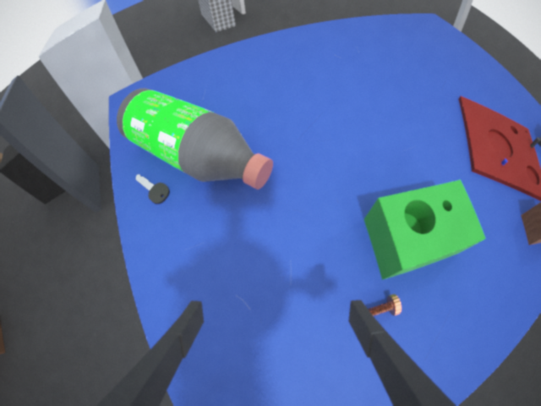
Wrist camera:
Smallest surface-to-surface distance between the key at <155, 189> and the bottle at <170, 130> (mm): 24
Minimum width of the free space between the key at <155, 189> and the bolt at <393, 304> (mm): 223
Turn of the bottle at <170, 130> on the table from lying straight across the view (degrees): 32
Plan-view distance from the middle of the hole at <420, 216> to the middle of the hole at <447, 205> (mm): 33
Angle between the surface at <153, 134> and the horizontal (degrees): 48
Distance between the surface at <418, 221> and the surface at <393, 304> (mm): 82
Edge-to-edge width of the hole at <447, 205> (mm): 11
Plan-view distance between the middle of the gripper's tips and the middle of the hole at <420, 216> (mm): 138
